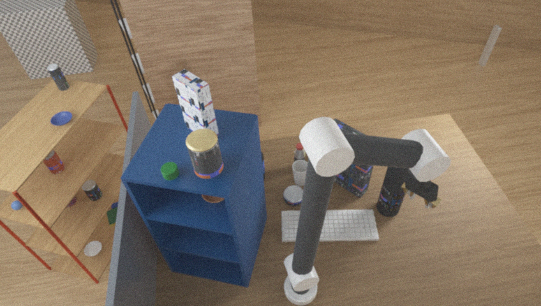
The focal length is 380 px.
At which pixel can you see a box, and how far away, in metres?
(195, 101), 0.945 metres

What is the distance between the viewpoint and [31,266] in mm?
2256

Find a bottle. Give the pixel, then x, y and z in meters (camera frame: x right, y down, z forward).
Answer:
(392, 192), at (0.436, 0.141, 1.379)

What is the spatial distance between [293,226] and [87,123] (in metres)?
1.42

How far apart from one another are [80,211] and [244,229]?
1407mm

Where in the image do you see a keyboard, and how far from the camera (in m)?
(335,225), 1.458 m

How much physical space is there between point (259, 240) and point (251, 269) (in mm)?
113

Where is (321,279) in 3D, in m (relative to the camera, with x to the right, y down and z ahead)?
(0.177, 0.441, 1.340)

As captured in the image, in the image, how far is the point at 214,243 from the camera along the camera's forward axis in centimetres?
123.9

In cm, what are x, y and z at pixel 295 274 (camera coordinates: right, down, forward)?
(7.7, 36.9, 117.0)

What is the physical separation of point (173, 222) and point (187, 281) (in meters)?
0.37

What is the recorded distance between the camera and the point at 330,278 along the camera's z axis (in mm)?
1341

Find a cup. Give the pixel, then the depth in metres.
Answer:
(299,167), 1.600 metres

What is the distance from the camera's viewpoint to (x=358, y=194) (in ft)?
5.06

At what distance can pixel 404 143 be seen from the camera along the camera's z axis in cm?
84.9

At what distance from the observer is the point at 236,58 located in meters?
2.46

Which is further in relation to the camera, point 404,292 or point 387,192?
point 387,192

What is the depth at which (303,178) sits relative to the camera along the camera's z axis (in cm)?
156.3

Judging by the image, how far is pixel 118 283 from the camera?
3.294 ft

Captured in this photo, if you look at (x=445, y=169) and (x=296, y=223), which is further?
(x=296, y=223)

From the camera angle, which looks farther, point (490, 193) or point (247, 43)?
point (247, 43)
